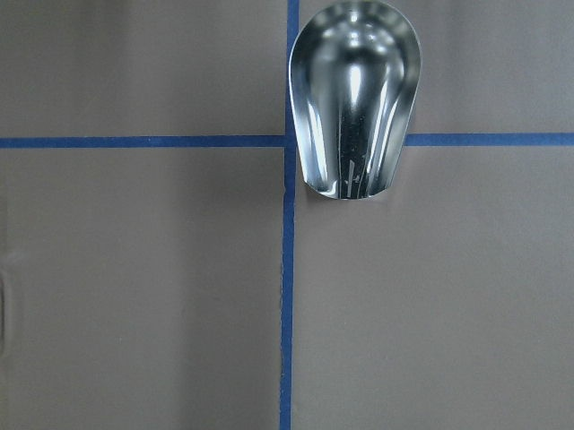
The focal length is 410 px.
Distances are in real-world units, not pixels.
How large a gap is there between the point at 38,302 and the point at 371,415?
31.8 centimetres

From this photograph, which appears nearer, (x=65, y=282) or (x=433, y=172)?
(x=433, y=172)

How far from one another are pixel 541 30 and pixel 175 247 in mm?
350

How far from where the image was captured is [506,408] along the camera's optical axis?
1.096 ft

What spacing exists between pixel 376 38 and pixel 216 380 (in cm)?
31.0

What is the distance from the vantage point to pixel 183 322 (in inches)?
14.51

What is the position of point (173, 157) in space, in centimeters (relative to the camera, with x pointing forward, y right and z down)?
(36.7, -10.1, -5.0)

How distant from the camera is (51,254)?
38.4 centimetres

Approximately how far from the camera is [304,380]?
355 millimetres

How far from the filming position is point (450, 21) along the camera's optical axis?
0.334 metres

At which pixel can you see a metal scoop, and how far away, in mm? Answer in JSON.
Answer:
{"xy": [354, 99], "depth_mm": 316}

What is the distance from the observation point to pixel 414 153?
340 millimetres

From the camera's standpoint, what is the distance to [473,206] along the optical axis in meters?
0.335

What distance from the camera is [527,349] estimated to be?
13.04 inches

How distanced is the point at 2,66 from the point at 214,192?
23.9cm

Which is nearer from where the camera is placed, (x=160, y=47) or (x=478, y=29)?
(x=478, y=29)

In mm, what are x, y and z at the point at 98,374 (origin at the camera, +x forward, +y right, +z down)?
(380, -174, 147)
